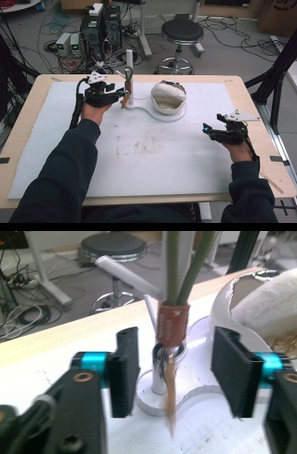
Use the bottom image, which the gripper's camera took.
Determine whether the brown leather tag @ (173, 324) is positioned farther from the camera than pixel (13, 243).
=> no
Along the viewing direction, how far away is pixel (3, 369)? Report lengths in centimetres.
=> 26.5 cm
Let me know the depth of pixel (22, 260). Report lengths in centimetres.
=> 198.2 cm
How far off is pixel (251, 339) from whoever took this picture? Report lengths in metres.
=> 0.204 m
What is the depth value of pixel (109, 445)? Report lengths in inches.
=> 8.0 in
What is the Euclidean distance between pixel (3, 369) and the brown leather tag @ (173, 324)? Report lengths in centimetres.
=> 23.9 cm
